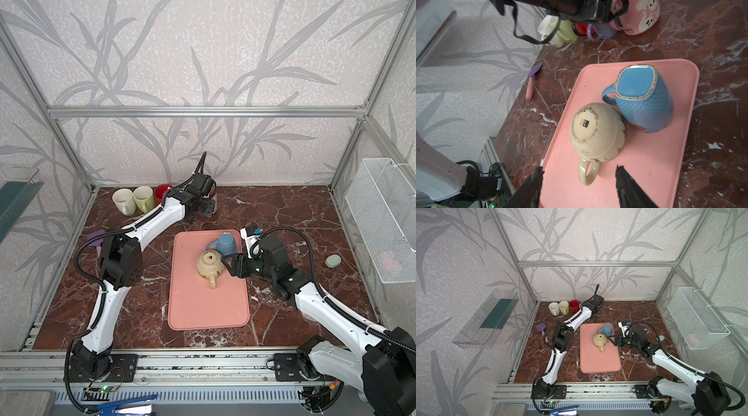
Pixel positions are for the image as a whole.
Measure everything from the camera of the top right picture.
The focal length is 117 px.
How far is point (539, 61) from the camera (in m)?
0.619
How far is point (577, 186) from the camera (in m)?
0.253
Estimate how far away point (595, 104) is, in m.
0.205
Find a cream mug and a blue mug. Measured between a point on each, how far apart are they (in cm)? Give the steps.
Cream mug: pixel (595, 133), depth ≈ 17.7 cm
Blue mug: pixel (644, 107), depth ≈ 14.9 cm
Difference in the image plane ≈ 6.9 cm
Depth difference = 17.7 − 14.9 = 2.8 cm
Total distance = √(difference in the image plane² + depth difference²) = √(6.9² + 2.8²) = 7.4 cm
